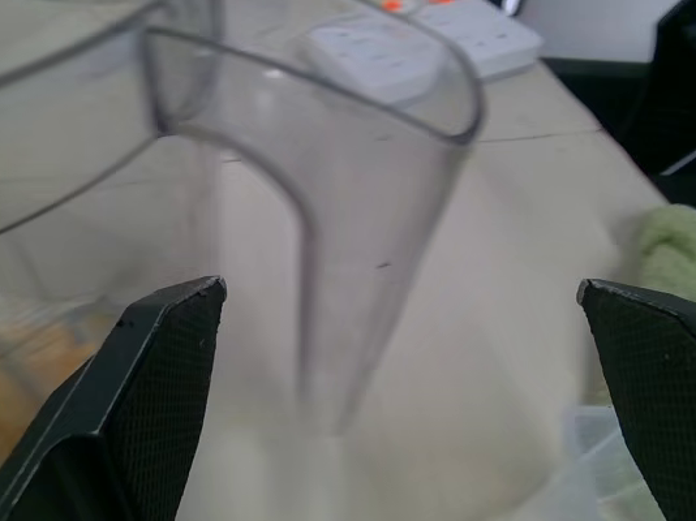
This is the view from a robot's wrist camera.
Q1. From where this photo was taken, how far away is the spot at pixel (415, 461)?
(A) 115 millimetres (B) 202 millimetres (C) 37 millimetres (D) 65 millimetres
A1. (B) 202 millimetres

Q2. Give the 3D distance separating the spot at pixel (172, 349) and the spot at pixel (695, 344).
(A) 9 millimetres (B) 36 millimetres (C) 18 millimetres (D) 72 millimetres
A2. (D) 72 millimetres

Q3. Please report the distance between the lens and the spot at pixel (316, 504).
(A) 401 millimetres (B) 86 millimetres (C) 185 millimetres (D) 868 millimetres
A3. (C) 185 millimetres

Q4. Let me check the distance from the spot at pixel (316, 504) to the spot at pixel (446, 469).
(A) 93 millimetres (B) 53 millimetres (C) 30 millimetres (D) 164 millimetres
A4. (B) 53 millimetres

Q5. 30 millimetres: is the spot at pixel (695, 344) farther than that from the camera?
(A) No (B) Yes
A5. (B) Yes

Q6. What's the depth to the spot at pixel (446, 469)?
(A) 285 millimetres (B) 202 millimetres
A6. (B) 202 millimetres

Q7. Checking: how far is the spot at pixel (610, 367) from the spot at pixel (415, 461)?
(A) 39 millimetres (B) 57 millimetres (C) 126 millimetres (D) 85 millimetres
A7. (C) 126 millimetres

